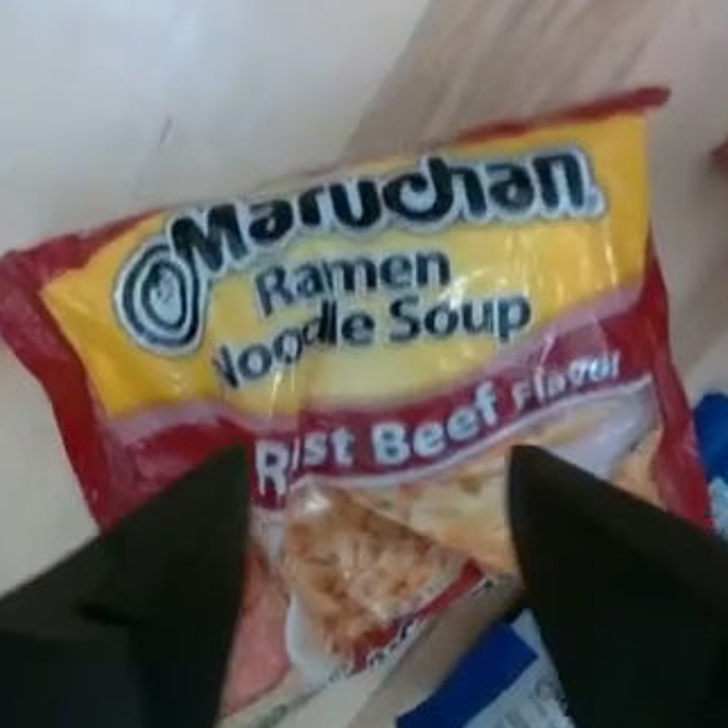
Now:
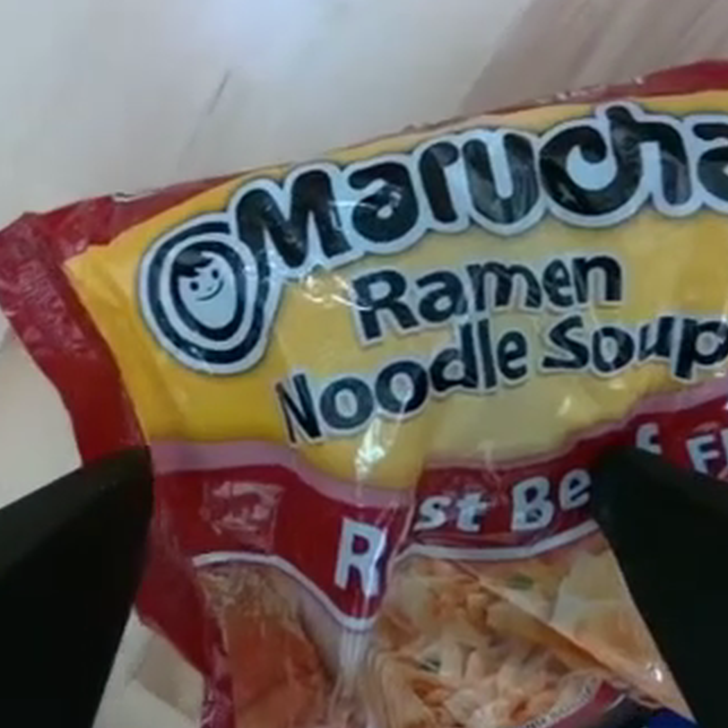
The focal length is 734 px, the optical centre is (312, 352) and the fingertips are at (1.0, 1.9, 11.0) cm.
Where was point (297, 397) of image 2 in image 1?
[223, 362]
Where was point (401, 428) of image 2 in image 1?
[291, 375]
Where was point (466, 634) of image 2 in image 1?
[354, 533]
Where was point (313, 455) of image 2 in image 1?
[236, 402]
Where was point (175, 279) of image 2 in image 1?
[145, 290]
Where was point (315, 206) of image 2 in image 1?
[225, 226]
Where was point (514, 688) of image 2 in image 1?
[394, 569]
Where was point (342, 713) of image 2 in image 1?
[272, 587]
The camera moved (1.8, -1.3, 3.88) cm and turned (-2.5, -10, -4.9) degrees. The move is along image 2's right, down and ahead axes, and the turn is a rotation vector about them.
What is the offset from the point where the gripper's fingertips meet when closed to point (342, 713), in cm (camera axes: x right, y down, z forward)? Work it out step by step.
Same point in image 1: (272, 587)
Lens distortion: small
Without the rotation = (272, 587) rotated by (2.5, 10, 4.9) degrees = (382, 554)
Shift in y = 554 - 713 = -159 px
Pixels from centre = 554 - 352 = 202 px
Depth = (focal length * move down - pixels from centre * move ahead) / shift = (734 * (-1.3) - 202 * 3.88) / (-159) = (-954.2 - 783.76) / (-159) = -1737.96 / (-159) = 10.9 cm
Right of the camera = (x - centre x) * depth / focal length = (342 - 312) * 10.9 / 734 = 0.4 cm
Down from the camera = (y - centre y) * depth / focal length = (713 - 352) * 10.9 / 734 = 5.4 cm
Offset = (right, down, depth) - fingertips = (0.4, 5.4, 10.9) - (1.0, 1.9, 11.0) = (-0.6, 3.5, -0.1) cm
Between the fingers? no
